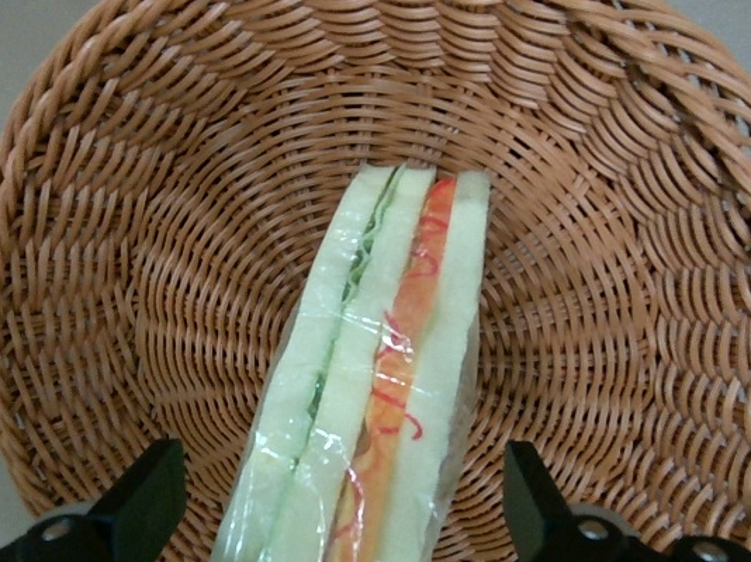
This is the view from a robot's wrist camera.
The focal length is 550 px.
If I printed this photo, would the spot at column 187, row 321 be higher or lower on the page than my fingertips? In the photo, the spot at column 187, row 321 appears higher than the fingertips.
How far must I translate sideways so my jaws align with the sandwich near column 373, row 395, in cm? Roughly 0.8 centimeters right.
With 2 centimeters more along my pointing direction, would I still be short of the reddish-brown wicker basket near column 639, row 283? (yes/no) yes
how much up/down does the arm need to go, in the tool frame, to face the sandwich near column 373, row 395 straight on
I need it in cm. Offset is 2.5 centimeters up.
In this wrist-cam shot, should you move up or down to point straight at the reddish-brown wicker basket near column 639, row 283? Should be up.
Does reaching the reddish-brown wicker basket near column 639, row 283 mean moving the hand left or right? That's right.
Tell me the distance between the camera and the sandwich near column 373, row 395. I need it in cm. Roughly 13.9 centimeters from the viewpoint.
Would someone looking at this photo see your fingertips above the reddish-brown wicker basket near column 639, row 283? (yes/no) No.
